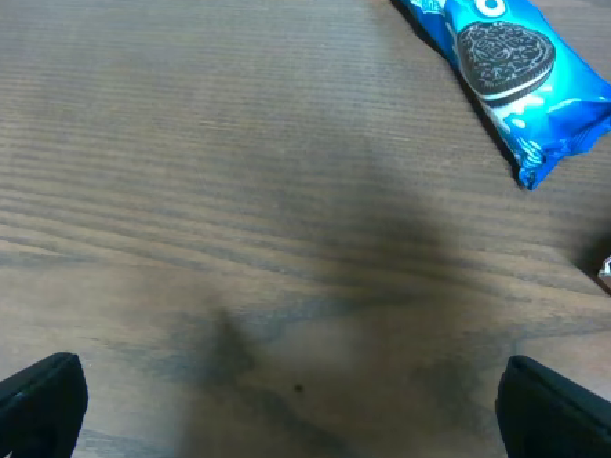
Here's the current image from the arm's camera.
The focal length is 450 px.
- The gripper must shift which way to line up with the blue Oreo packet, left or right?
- right
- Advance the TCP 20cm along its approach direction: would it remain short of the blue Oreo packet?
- no
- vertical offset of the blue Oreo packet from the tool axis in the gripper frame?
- up: 3.4cm
